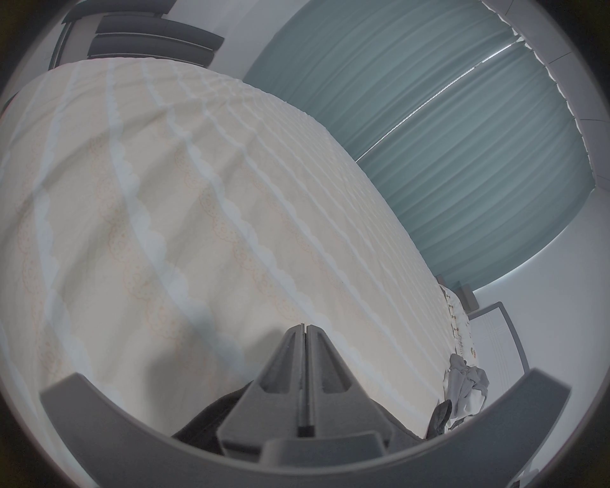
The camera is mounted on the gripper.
**Question:** Distance of pixel (424, 269) from the lens? A rough figure will do. Write numbers in words.
**Answer:** Eighty-three centimetres.

**Question:** Work out how far pixel (247, 191) is from the camera's viewpoint. A rough figure will do. Write numbers in words.
**Answer:** Seventeen centimetres.

**Question:** Depth check: is pixel (304, 117) in front of pixel (257, 181) from the camera's point of view? Write 1 for yes and 0 for no.
**Answer:** 0

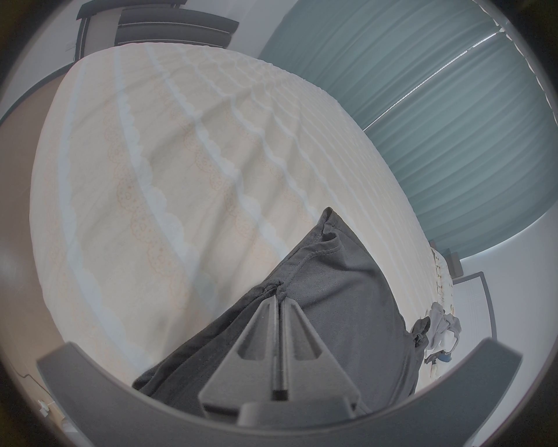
**Question:** Distance of pixel (352, 121) from the lens? A rough figure will do. Write numbers in words.
**Answer:** Eighty-five centimetres.

**Question:** Work out how far pixel (193, 331) is from the camera's viewpoint. A rough figure will do. Write numbers in words.
**Answer:** Eight centimetres.

**Question:** Depth check: is pixel (277, 151) in front of pixel (259, 247) from the camera's point of view? Write 1 for yes and 0 for no.
**Answer:** 0

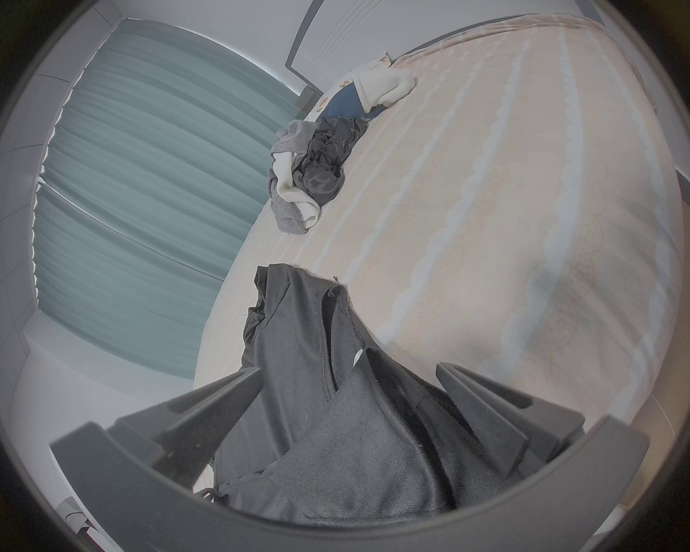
**Question:** Distance of pixel (301, 409) from the lens? A rough figure will do. Write numbers in words.
**Answer:** Sixteen centimetres.

**Question:** Work out how far pixel (487, 196) is from the camera's viewpoint. A rough figure will do. Write numbers in words.
**Answer:** Eleven centimetres.

**Question:** Depth check: is pixel (304, 191) in front of pixel (346, 228) from the camera's point of view? Write 1 for yes and 0 for no.
**Answer:** 0

